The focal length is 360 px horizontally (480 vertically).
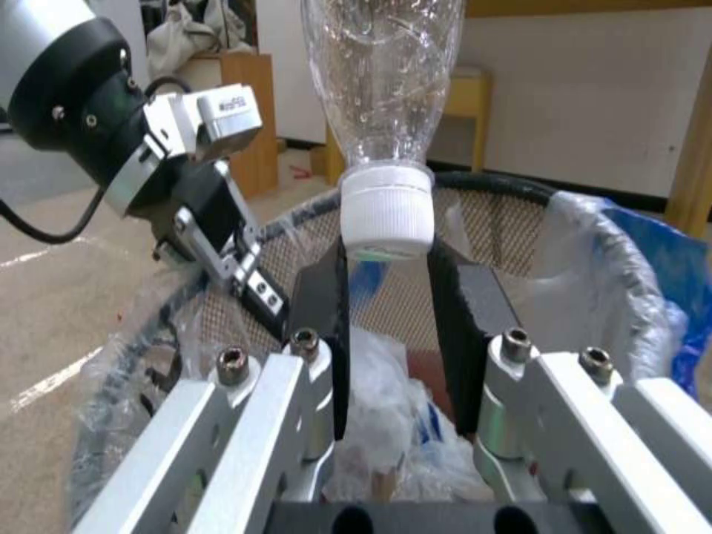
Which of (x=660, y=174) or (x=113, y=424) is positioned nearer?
(x=113, y=424)

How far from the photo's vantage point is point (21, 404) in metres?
0.62

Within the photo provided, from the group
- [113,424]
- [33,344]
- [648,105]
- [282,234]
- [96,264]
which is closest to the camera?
[113,424]

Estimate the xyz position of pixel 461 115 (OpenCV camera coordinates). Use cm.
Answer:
(43.9, -49.4, 153.3)

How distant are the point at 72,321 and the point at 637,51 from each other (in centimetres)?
193.4

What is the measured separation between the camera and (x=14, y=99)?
17.4 cm

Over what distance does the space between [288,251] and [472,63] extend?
1679 mm

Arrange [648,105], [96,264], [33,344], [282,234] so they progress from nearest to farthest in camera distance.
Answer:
1. [282,234]
2. [33,344]
3. [96,264]
4. [648,105]

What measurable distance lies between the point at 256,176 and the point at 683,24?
1678 mm

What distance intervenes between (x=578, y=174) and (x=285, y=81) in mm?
1737

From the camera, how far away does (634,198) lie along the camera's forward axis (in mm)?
1459

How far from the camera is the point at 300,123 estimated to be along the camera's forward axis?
7.726 feet

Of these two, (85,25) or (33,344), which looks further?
(33,344)

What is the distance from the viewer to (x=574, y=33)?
1435 millimetres

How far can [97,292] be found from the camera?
2.977 feet

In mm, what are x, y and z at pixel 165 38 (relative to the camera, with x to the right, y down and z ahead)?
(-742, -665, 1363)

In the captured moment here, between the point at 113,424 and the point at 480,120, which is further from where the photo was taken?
the point at 480,120

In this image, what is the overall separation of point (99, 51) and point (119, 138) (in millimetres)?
33

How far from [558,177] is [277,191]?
1.25m

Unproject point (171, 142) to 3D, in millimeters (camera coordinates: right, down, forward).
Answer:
(-107, -54, 203)

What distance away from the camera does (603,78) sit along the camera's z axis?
4.687 feet

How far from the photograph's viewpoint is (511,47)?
1.56 m

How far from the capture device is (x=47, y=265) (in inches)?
42.27
